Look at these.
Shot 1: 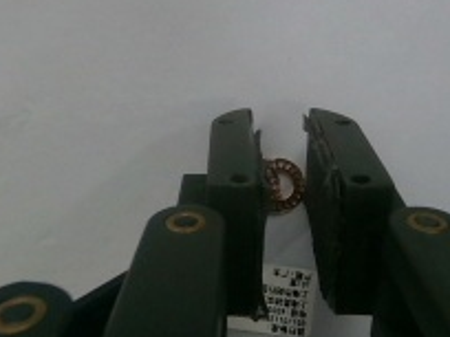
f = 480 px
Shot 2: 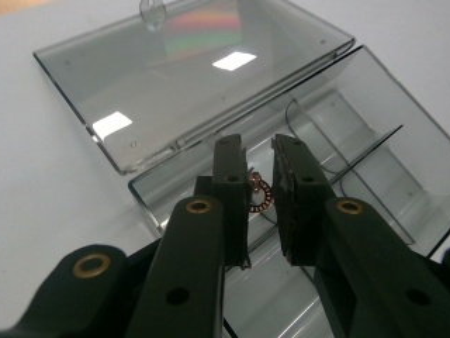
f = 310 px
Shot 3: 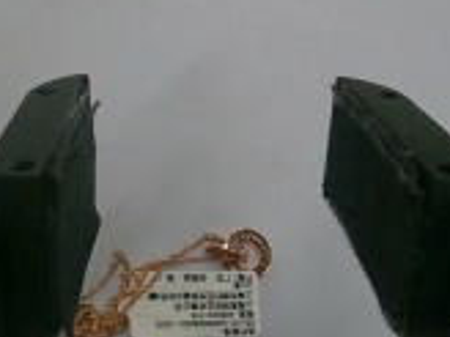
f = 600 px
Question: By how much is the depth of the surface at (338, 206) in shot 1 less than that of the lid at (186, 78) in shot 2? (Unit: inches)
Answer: 5.2

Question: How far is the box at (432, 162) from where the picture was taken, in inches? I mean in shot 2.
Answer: 8.2

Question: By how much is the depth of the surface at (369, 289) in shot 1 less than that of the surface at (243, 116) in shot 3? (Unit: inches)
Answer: 3.0

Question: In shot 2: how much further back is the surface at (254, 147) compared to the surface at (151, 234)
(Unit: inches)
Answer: 1.1

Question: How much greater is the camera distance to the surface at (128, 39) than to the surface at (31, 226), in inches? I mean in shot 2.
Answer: 2.0

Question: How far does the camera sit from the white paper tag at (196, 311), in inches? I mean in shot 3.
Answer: 5.5

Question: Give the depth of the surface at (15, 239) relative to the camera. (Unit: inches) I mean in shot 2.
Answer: 6.6

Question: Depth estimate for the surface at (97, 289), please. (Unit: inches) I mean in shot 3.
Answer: 5.4

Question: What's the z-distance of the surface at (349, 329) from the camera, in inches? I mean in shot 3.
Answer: 5.8

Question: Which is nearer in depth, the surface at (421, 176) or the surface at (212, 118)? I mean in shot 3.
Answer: surface at (421, 176)

